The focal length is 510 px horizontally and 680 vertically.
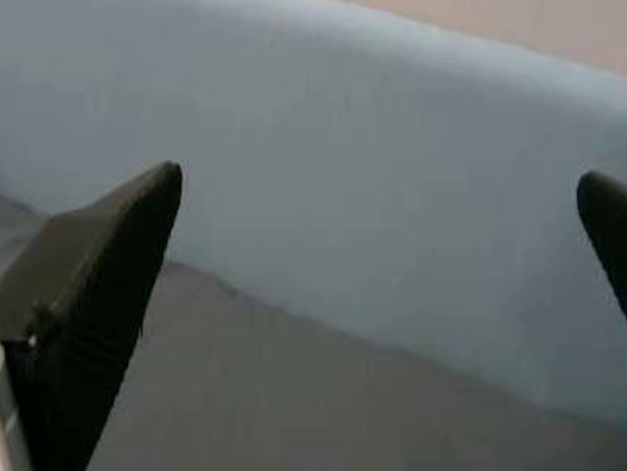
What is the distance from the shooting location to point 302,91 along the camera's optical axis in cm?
74.9

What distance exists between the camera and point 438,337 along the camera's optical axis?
775mm

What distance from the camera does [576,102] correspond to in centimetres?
64.7

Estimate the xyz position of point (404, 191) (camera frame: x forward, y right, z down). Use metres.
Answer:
(0.730, 0.131, -0.048)

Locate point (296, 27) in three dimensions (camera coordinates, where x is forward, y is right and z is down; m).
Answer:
(0.727, -0.025, -0.227)

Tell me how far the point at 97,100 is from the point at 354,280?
1.560 ft

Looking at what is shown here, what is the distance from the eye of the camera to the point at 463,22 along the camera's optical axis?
28.33 inches

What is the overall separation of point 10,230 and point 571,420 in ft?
2.860

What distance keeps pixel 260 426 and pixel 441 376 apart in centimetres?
28.5

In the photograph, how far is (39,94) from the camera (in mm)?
867

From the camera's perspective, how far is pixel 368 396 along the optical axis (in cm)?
66.5

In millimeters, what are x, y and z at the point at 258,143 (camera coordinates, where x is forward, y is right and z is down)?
(785, -85, -107)

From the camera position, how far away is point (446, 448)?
2.026ft

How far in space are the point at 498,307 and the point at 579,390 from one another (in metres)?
0.151

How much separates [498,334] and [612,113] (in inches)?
11.00

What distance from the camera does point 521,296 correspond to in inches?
28.42

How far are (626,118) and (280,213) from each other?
0.493 m

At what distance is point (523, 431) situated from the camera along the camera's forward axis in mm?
667
